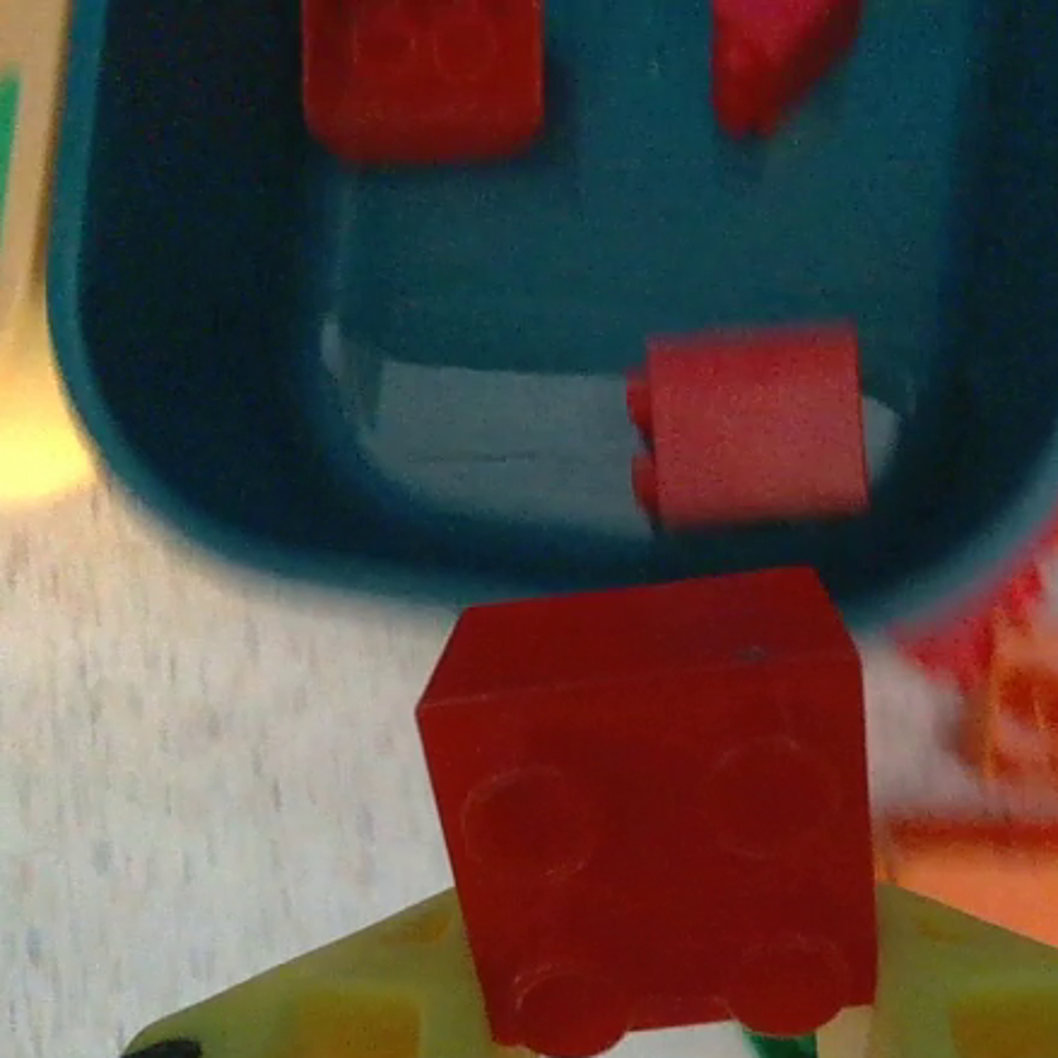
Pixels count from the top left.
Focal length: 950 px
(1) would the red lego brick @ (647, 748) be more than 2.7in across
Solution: no
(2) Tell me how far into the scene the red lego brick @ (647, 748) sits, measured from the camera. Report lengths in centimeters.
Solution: 6.5cm
